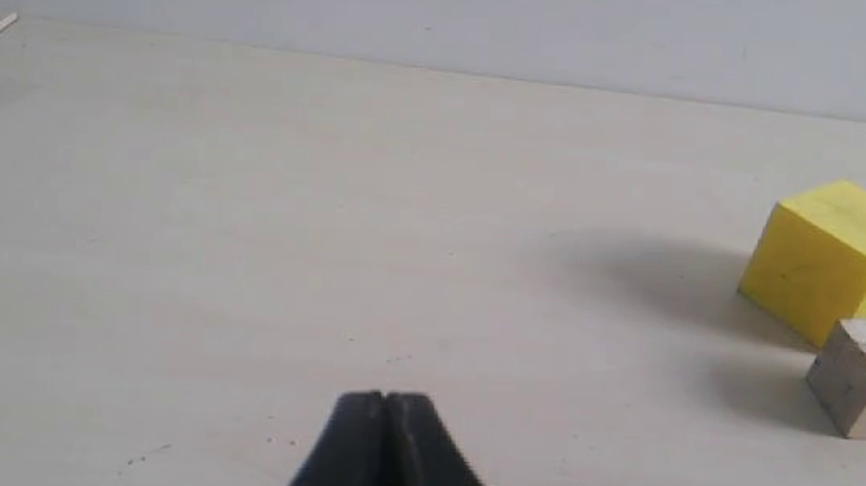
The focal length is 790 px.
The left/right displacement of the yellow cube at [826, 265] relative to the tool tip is 218 millimetres to the right.
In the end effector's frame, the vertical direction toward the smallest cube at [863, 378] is down.
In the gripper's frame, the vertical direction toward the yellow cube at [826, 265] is down.
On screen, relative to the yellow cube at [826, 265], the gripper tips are lower.
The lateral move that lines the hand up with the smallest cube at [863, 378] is 209 millimetres to the right.
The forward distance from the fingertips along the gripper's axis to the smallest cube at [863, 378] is 208 millimetres.
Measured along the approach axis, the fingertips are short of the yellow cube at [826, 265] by 267 millimetres.
